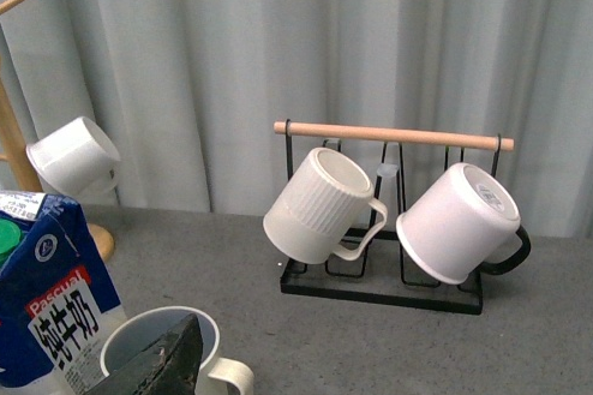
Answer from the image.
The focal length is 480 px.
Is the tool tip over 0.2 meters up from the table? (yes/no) yes
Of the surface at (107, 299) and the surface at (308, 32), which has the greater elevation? surface at (308, 32)
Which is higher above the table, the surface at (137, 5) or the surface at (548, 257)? surface at (137, 5)
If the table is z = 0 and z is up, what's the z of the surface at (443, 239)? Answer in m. 0.112
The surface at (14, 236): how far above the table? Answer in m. 0.200
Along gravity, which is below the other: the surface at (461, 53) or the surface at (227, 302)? surface at (227, 302)
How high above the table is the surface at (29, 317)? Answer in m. 0.154
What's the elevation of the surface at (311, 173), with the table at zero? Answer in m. 0.159
